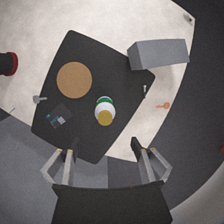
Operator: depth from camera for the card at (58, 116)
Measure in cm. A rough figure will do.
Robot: 32
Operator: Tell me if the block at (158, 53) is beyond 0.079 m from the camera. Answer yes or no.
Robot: Yes.
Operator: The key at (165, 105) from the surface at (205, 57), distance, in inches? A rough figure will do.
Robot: 52
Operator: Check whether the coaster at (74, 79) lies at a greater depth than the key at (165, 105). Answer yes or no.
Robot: No.
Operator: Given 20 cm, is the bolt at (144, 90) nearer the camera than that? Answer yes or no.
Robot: No.
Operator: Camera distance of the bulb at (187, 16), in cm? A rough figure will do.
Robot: 21
